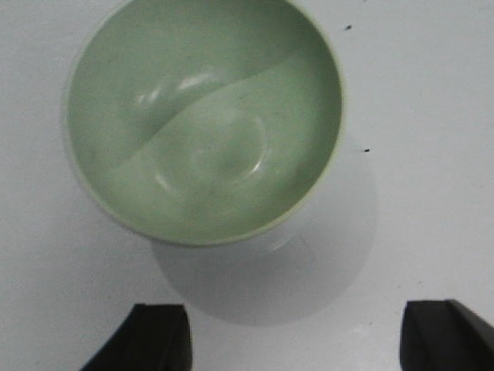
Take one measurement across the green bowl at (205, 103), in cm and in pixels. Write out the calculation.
Actual size ≈ 13.2 cm
Opposite edges: (67, 123), (340, 123)
Size in pixels = 340 - 67 = 273 px
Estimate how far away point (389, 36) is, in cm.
29.9
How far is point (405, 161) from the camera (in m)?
0.283
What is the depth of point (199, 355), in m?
0.258
